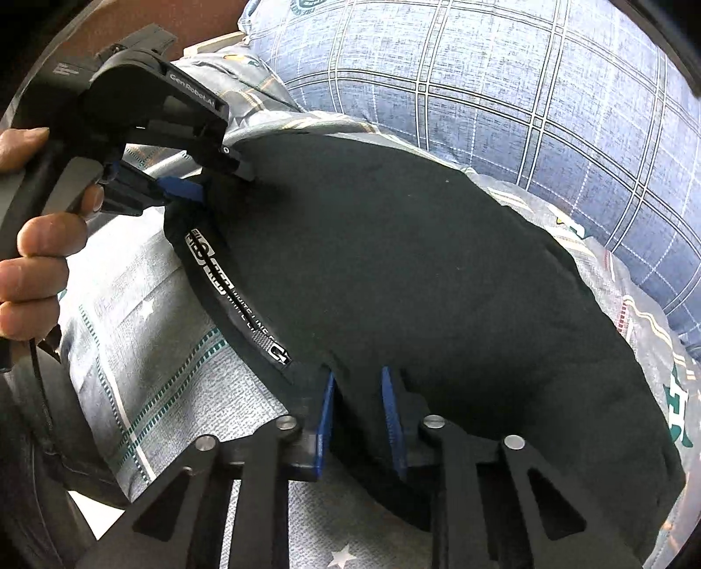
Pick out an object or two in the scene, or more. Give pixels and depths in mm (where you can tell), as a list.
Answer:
- black pants (416, 285): 132 mm
- printed white label band (237, 298)

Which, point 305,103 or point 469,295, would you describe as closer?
point 469,295

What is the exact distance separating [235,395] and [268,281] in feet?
0.226

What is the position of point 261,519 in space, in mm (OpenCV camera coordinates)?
(-20, 45, 39)

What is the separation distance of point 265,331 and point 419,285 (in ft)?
0.285

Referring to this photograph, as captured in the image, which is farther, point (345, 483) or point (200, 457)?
point (345, 483)

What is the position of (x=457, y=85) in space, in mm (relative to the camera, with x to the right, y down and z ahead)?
(130, -281, 248)

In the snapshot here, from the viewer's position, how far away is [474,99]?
0.815 ft

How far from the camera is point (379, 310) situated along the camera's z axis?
5.18 inches

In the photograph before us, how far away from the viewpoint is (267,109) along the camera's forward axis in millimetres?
379

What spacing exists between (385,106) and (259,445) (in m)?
0.429

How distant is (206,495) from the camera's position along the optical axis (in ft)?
0.146

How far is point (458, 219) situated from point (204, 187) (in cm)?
19.3

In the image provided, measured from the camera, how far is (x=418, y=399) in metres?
0.089

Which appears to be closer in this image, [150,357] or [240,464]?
[240,464]

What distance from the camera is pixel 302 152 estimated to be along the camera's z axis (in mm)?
199

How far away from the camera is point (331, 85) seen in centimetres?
34.3

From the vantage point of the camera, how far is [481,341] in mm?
114
